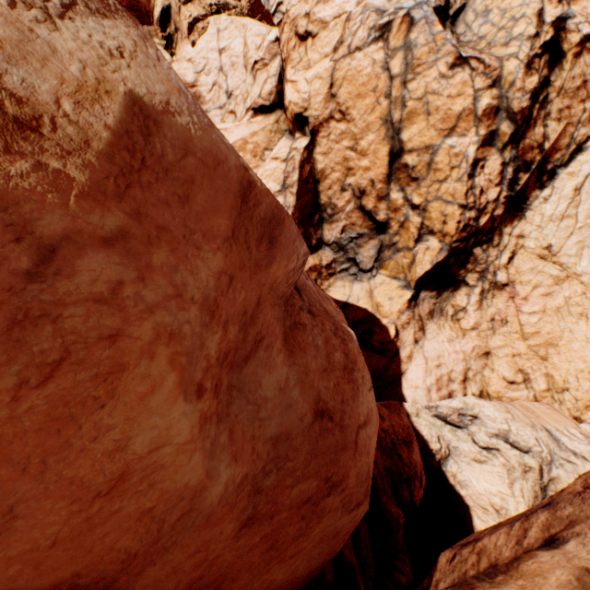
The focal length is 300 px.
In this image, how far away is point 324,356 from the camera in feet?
16.2

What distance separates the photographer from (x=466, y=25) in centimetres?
1570

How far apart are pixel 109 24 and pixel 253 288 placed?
6.78 ft

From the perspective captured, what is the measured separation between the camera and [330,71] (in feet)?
59.2

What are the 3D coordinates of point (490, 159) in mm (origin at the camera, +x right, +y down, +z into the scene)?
(10708, -7382, 16125)

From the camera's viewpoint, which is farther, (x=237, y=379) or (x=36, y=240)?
(x=237, y=379)

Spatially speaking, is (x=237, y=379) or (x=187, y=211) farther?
(x=237, y=379)

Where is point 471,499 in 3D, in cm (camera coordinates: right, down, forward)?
(884, 1023, 1477)

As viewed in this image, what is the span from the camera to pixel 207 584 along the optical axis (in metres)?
2.97

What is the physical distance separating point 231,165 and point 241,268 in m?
0.84

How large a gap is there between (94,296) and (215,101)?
4129 cm

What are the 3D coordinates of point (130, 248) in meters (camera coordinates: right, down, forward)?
(-0.86, -0.24, 1.55)

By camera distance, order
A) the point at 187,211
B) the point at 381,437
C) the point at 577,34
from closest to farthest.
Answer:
the point at 187,211
the point at 381,437
the point at 577,34

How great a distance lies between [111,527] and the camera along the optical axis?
183 centimetres

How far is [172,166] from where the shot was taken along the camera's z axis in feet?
6.16

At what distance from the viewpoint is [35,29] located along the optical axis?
1.35 metres

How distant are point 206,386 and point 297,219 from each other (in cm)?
1881

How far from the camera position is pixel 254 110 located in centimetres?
2328

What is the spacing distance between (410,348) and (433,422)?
4.36m

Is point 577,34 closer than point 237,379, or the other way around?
point 237,379

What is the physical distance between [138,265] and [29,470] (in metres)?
1.05

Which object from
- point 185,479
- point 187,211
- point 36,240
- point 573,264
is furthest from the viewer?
point 573,264

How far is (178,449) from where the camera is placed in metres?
2.03
